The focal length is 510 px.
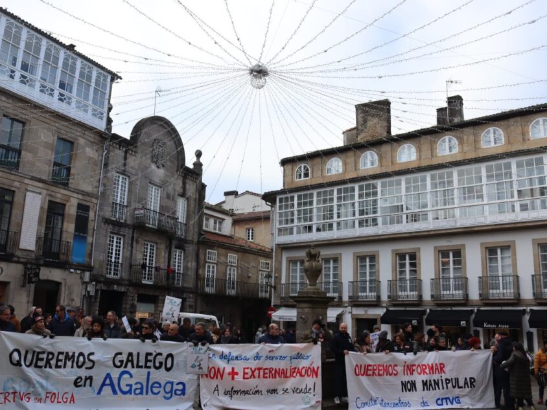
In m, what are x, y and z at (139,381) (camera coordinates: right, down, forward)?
(-2.32, 3.06, 8.78)

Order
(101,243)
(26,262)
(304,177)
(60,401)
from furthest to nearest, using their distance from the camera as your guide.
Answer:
(304,177) → (101,243) → (26,262) → (60,401)

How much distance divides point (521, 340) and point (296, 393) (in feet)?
55.9

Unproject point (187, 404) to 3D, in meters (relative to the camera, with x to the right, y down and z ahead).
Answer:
(-1.53, 3.55, 9.06)

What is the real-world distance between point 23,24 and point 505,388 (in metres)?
23.3

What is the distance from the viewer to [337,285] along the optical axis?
29258 millimetres

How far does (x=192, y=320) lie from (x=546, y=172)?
18.1m

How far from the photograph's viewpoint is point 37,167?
2360 cm

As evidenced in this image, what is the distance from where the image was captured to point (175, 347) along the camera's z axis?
9239 mm

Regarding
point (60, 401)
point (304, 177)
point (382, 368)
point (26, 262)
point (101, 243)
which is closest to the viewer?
point (60, 401)

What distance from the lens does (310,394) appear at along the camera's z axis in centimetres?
1004

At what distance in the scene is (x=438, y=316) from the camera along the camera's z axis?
24.7 meters

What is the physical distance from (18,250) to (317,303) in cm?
1512

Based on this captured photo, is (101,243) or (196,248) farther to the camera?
(196,248)

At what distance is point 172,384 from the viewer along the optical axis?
9035 mm

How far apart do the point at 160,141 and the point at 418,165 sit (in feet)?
50.9

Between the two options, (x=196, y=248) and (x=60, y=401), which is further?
(x=196, y=248)

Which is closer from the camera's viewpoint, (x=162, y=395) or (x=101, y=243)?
(x=162, y=395)

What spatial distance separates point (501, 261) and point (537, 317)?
332 cm

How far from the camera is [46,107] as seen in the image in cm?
2380

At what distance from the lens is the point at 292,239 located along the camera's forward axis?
103 ft

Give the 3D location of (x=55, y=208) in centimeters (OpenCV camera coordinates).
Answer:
(-1054, 16, 2444)

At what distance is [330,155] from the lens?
103 ft
